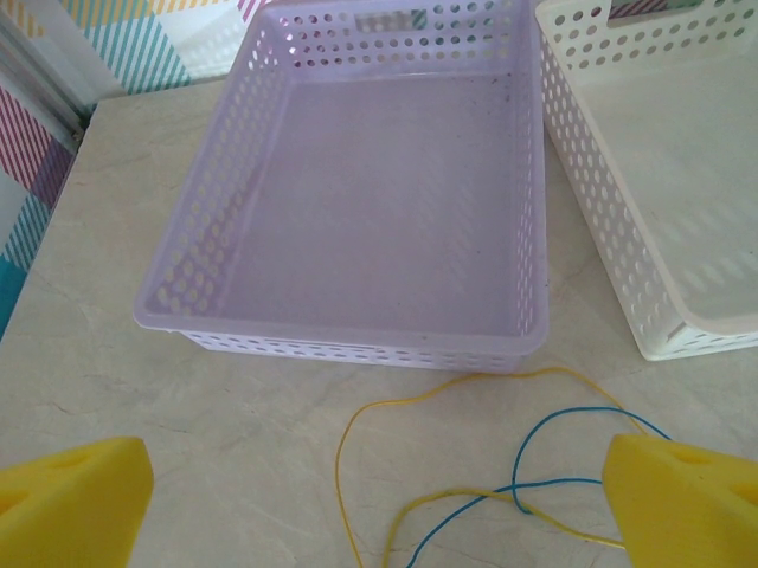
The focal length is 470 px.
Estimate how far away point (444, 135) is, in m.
0.430
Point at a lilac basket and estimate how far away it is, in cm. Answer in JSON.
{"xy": [359, 215], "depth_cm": 40.2}
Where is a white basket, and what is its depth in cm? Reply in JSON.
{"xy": [651, 95], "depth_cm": 40.8}
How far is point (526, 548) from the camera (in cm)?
26.9
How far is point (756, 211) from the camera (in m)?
0.341
